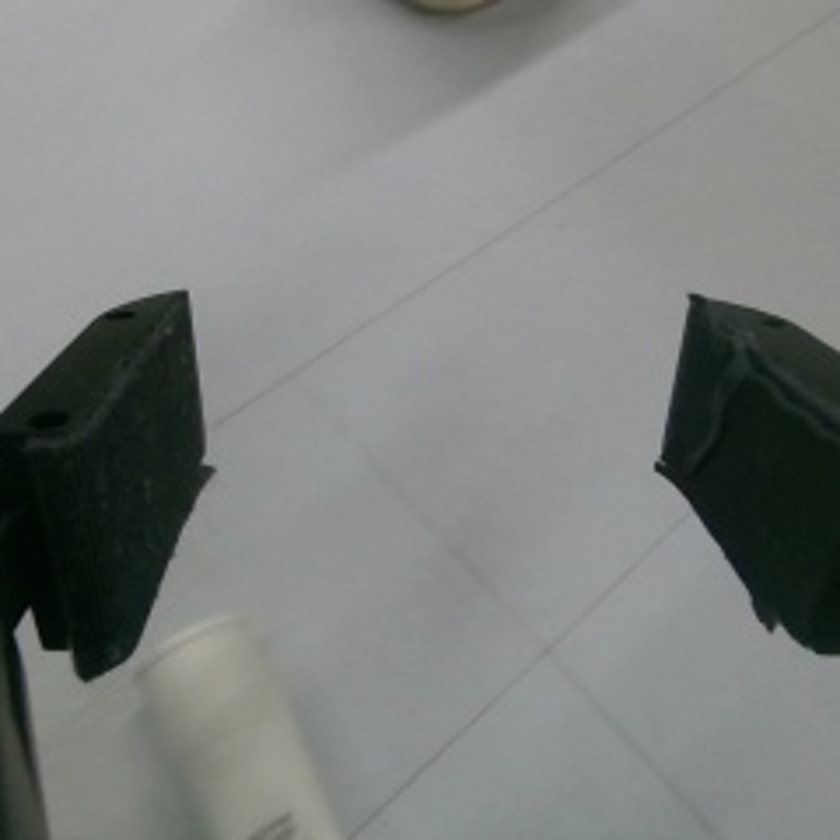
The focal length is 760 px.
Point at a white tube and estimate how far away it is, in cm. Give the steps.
Location: (222, 719)
Edges: (182, 775), (291, 720)
Apparent size = √((291 − 182)² + (775 − 720)²) = 122 px
True size ≈ 2.1 cm
Distance = focal length × true size ÷ apparent size = 760 × 2.1 ÷ 122 = 13.1 cm
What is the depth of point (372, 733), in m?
0.15
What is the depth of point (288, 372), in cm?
19.6
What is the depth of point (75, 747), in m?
0.15
